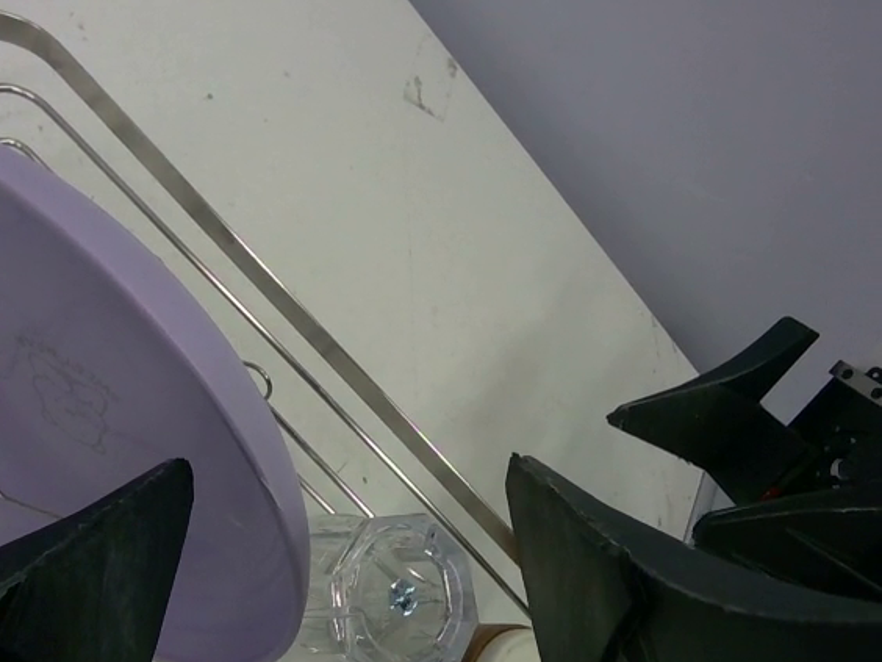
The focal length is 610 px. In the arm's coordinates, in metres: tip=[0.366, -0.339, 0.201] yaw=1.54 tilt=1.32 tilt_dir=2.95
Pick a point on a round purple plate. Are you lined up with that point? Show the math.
Round purple plate: at (55, 374)
Going straight down, the gripper lands at: (167, 553)
Offset right in the picture: about -0.067 m
Offset up in the picture: about 0.035 m
Picture right, in the arm's axes = (cos(yaw), sin(yaw)) = (cos(1.54), sin(1.54)) = (0.031, 1.000)
Picture up, in the arm's axes = (-sin(yaw), cos(yaw)) = (-1.000, 0.031)
Move = offset right * picture right + offset up * picture up = -0.067 * (0.031, 1.000) + 0.035 * (-1.000, 0.031) = (-0.037, -0.066) m
Goal = tip + move = (0.366, -0.339) + (-0.037, -0.066) = (0.329, -0.405) m
Distance to move = sqrt((-0.037)^2 + (-0.066)^2) = 0.076 m
Lined up (within 0.02 m)? 0.076 >= 0.02, so no
